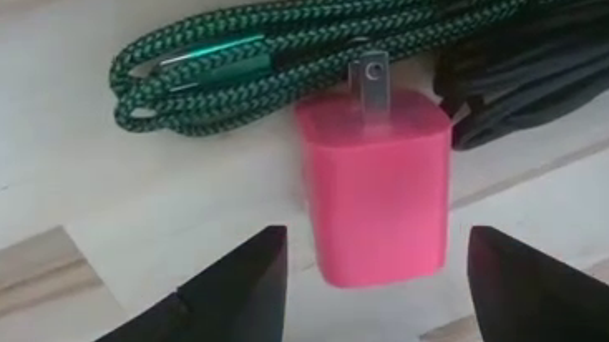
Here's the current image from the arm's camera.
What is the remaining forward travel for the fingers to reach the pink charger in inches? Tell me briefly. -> Around 0.6 in to go.
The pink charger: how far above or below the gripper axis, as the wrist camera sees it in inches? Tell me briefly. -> Go 0.7 in up.
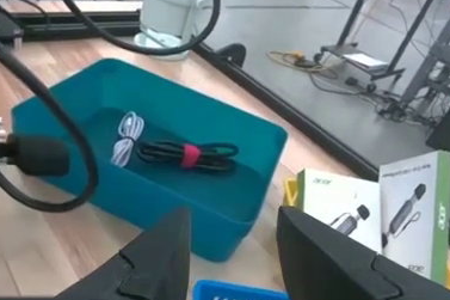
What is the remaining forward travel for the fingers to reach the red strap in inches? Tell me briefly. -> Around 12.8 in to go.
